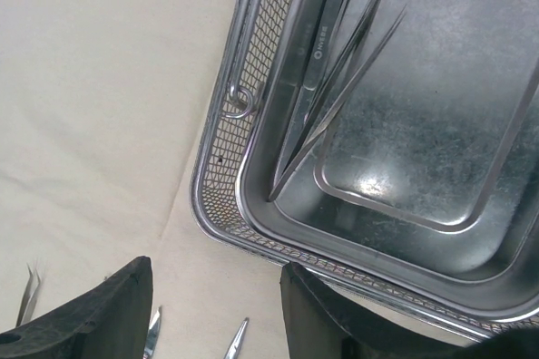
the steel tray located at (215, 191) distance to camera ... 215 mm.
